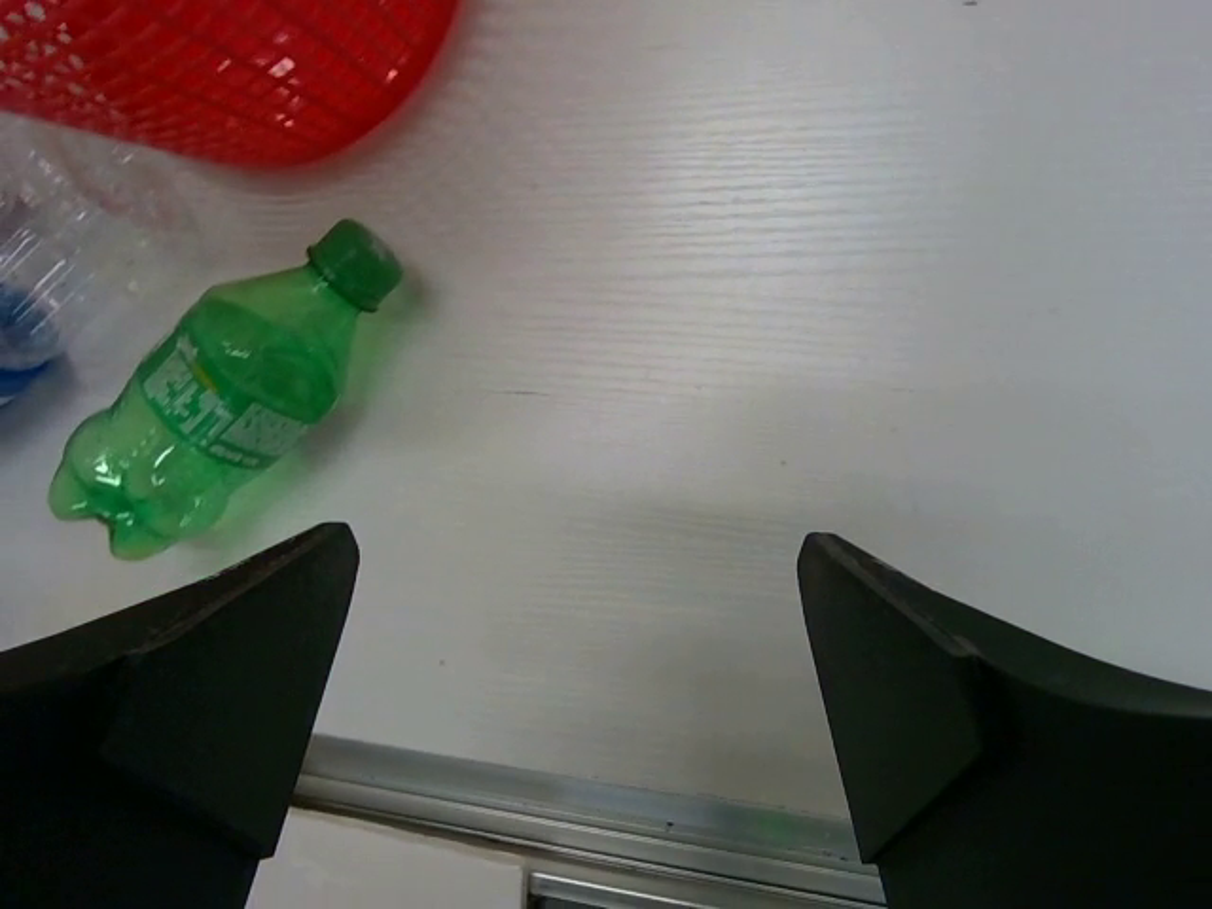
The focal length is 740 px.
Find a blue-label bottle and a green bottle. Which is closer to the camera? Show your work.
Blue-label bottle: at (27, 266), depth ≈ 30.7 cm
Green bottle: at (218, 389), depth ≈ 26.0 cm
Depths: 26.0 < 30.7
Closer to the camera: green bottle
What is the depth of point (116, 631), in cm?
8.9
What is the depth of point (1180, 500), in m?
0.249
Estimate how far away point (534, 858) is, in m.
0.309
